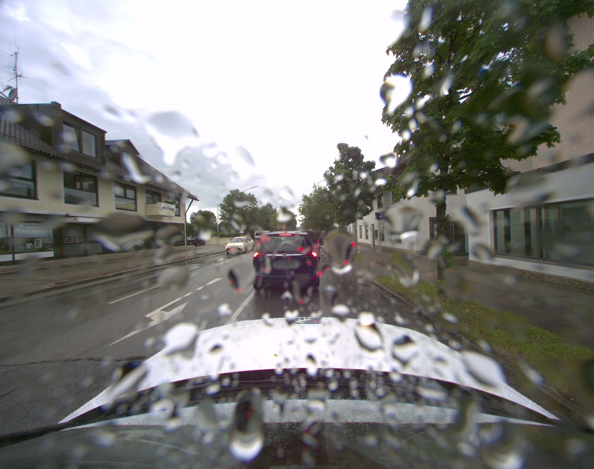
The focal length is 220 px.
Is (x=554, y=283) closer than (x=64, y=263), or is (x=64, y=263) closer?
(x=554, y=283)

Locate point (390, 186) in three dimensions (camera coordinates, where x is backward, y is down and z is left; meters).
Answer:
(-6.15, -1.28, -2.47)

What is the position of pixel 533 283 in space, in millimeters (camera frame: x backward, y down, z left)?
(-5872, 1320, -6129)

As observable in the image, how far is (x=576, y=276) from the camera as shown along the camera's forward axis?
17.0 ft

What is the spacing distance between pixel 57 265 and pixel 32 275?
2700 mm

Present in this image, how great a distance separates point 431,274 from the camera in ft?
25.8

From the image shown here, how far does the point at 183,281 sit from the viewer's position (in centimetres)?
760

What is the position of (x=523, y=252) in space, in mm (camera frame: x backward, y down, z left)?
(-6714, 585, -6723)

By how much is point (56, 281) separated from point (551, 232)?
1873cm

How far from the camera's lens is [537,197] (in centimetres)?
603

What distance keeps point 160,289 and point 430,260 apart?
13.4 meters

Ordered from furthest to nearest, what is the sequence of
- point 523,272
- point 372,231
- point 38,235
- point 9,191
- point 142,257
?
point 372,231 → point 142,257 → point 38,235 → point 9,191 → point 523,272

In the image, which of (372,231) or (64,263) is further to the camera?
(372,231)

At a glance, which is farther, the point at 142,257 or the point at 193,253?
the point at 193,253

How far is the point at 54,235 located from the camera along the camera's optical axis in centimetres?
1307

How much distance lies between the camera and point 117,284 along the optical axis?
25.6 feet

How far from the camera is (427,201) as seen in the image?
13.0m

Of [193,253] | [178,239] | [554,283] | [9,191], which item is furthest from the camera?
[178,239]

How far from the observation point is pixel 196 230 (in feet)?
130

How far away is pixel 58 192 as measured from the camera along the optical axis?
1328 centimetres

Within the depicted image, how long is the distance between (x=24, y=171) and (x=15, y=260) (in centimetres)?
466

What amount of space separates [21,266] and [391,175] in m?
17.6

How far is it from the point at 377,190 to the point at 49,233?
23.1 metres
